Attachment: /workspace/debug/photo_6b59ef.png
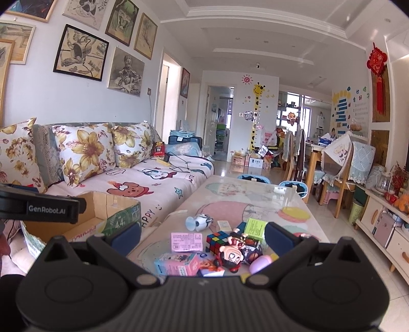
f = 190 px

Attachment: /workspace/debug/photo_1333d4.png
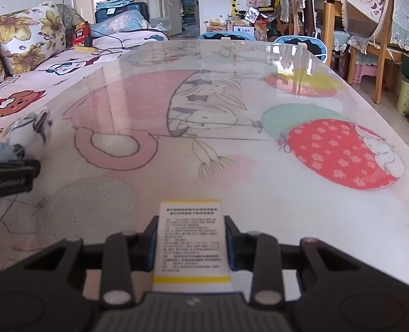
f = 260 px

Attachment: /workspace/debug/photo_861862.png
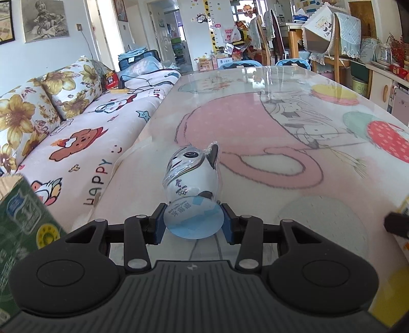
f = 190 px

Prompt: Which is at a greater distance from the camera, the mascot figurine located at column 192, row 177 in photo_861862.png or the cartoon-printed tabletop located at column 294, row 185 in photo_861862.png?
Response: cartoon-printed tabletop

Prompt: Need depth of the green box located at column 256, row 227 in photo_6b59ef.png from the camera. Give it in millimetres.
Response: 451

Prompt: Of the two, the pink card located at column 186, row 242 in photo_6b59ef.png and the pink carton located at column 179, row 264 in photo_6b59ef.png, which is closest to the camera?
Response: pink carton

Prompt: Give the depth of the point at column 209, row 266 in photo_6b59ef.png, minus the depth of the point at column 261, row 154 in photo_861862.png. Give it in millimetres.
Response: 138

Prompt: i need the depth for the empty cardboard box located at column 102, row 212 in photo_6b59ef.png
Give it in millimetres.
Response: 563

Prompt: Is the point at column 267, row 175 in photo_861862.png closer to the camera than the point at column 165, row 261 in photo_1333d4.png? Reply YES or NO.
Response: NO

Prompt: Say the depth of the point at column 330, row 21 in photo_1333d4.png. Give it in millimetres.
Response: 1545

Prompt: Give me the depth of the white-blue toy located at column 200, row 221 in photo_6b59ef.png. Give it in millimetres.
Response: 549

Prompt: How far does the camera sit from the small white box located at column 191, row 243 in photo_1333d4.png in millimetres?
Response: 105

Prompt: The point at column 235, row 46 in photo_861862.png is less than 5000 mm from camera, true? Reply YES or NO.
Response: YES

